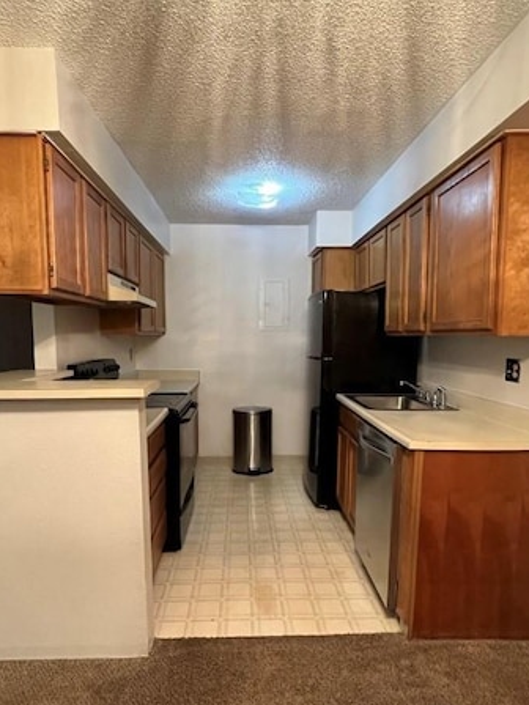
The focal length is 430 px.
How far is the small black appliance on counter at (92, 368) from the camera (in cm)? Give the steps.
Endpoints: (65, 368), (120, 368)
Actual span ≈ 34.6 cm
Span in the image = 120 − 65 = 55 px
Distance from the camera = focal length × actual span / span in the image = 430 × 34.6 / 55 = 270.5 cm
